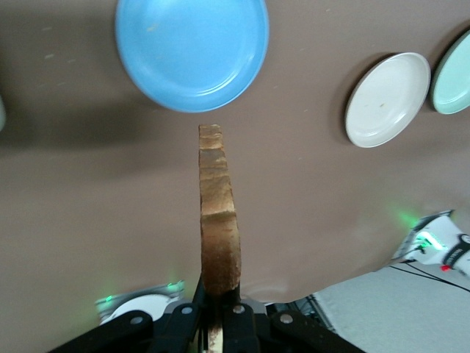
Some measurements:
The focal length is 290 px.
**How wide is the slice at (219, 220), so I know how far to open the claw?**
14 mm, roughly.

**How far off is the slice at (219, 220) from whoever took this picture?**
It's about 110 mm away.

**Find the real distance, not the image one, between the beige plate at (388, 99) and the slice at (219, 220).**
About 602 mm apart.

